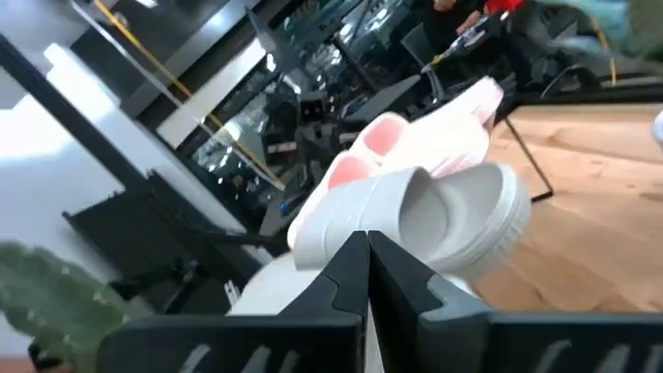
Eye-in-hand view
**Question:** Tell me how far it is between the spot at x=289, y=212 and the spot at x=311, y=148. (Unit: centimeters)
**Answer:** Approx. 62.1 centimeters

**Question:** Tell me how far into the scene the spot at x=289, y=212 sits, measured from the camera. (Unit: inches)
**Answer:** Approx. 46.0 inches

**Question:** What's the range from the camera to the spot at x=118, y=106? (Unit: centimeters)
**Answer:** Approx. 354.1 centimeters

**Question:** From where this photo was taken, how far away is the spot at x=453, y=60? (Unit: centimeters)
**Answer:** Approx. 255.6 centimeters

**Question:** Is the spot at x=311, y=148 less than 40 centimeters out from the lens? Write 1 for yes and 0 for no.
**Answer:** 0

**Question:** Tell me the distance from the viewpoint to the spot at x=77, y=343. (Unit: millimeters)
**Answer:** Approx. 269 millimeters

